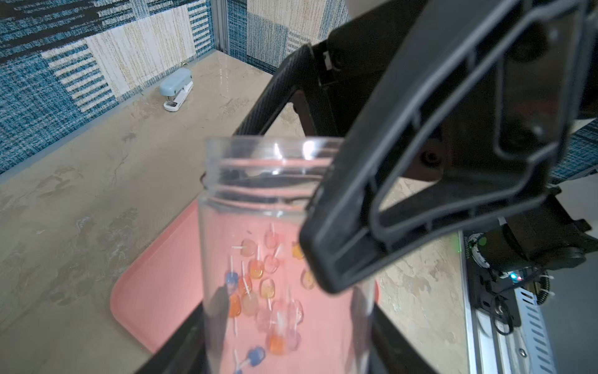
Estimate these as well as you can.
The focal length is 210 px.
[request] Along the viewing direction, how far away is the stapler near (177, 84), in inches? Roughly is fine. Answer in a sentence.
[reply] Along the camera's viewing axis, the stapler near (177, 84) is 17 in out.
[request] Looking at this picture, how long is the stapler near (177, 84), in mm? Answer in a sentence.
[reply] At full length, the stapler near (177, 84) measures close to 95 mm.
